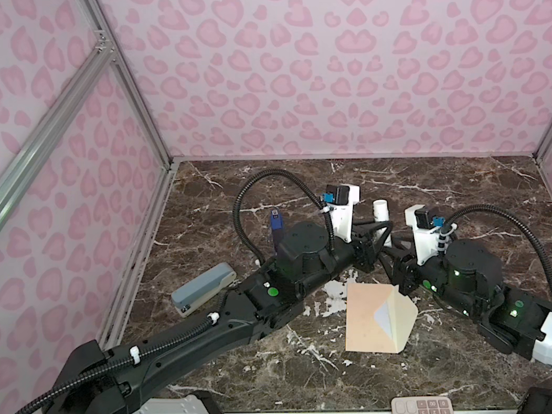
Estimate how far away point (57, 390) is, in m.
0.39
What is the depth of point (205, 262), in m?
1.00
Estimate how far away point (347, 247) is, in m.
0.63
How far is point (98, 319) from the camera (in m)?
0.94
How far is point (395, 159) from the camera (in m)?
1.22
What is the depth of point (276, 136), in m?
1.21
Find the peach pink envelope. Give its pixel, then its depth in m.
(379, 320), 0.902 m
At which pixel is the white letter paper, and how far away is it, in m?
(381, 315), 0.902 m
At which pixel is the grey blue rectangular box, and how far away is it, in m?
(186, 298), 0.877 m
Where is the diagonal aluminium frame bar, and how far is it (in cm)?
(28, 164), 68.1 cm
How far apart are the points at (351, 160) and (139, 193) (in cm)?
63.4
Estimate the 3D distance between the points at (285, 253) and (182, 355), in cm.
17.1
